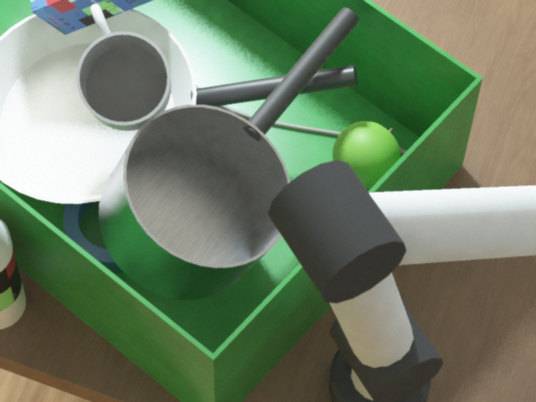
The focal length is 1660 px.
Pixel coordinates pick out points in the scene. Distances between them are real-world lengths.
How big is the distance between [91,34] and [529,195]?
2.019ft

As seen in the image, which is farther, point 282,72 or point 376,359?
point 282,72

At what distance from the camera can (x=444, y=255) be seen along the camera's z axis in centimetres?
132.2

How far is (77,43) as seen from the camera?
1.800 meters

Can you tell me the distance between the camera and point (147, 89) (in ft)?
5.487

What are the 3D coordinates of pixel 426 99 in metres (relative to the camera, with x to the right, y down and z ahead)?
(0.165, -0.106, 1.729)

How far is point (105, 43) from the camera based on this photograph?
1.601 m

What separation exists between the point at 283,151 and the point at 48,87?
0.261 m

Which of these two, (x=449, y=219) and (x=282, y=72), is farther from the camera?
(x=282, y=72)

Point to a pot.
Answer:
(203, 188)

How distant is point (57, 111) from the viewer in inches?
69.53

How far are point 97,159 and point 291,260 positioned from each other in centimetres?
22.9

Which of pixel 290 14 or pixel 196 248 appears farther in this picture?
pixel 290 14

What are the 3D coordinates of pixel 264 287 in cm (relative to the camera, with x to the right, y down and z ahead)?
(-0.4, 8.9, 170.5)

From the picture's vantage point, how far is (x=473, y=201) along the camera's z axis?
1.333 metres

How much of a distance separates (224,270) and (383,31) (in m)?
0.316

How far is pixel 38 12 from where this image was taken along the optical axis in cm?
170.5

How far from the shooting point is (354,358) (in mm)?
1550
